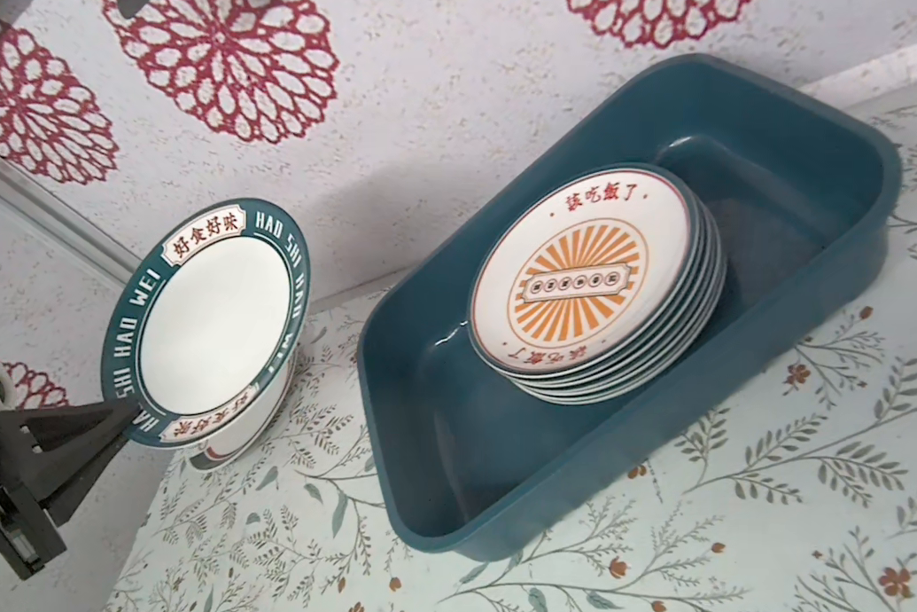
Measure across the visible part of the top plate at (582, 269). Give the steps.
Real span ≈ 17.6 cm
Edges: (477, 350), (683, 195)
Span in pixels = √((683 − 477)² + (350 − 195)²) = 258 px
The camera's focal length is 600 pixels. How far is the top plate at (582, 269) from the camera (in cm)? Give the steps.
Depth = focal length × real span / span in pixels = 600 × 17.6 / 258 = 40.9 cm
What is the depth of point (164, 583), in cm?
61.0
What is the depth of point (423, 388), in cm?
52.0
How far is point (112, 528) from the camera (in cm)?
73.9
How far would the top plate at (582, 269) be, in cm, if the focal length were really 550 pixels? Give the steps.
Depth = focal length × real span / span in pixels = 550 × 17.6 / 258 = 37.5 cm
